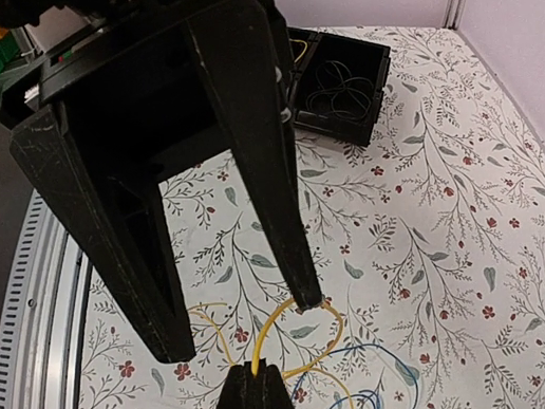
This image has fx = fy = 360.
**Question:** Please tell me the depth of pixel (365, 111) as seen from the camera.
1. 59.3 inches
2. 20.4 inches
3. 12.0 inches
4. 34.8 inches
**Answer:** 2. 20.4 inches

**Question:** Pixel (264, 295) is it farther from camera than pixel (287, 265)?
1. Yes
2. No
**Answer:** 1. Yes

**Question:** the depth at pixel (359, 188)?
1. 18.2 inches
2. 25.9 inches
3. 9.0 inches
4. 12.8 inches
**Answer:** 1. 18.2 inches

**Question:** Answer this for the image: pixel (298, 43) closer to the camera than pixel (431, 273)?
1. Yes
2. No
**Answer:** 2. No

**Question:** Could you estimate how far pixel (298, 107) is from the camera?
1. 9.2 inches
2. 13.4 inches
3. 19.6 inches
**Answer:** 3. 19.6 inches

